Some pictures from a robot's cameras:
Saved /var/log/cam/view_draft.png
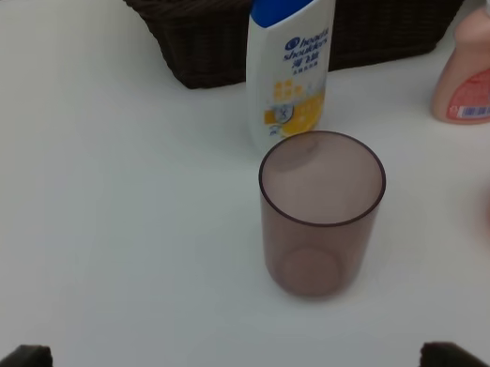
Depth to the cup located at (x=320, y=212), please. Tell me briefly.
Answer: Roughly 14.5 inches.
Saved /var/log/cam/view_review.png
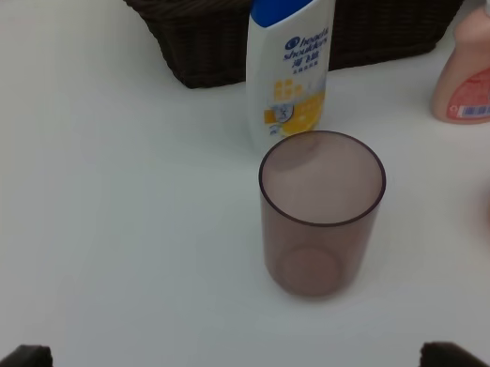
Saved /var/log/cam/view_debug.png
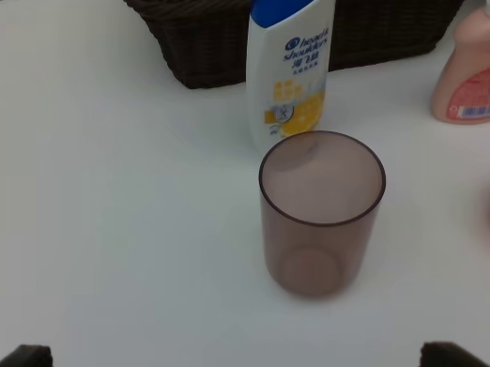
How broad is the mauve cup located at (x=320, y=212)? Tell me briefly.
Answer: It's about 2.6 inches across.
